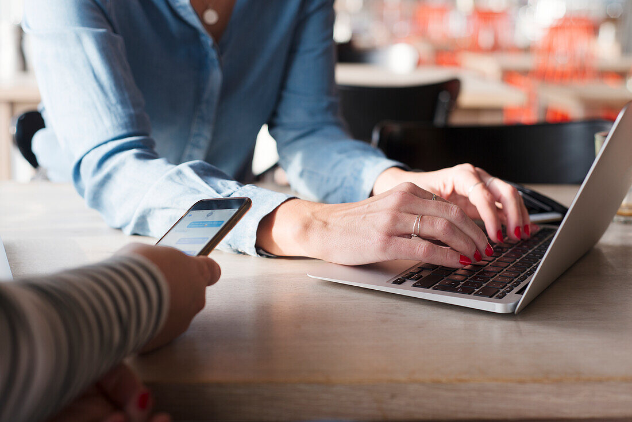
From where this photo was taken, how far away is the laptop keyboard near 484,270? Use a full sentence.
The laptop keyboard near 484,270 has a depth from the camera of 84.3 cm.
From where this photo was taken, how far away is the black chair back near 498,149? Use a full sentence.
The black chair back near 498,149 has a depth from the camera of 156.5 cm.
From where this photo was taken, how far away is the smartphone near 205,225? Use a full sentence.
The smartphone near 205,225 has a depth from the camera of 79.6 cm.
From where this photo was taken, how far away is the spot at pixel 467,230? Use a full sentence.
The spot at pixel 467,230 has a depth from the camera of 84.0 cm.
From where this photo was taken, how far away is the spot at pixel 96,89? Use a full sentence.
The spot at pixel 96,89 has a depth from the camera of 99.0 cm.
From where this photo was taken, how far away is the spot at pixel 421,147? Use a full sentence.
The spot at pixel 421,147 has a depth from the camera of 156.7 cm.
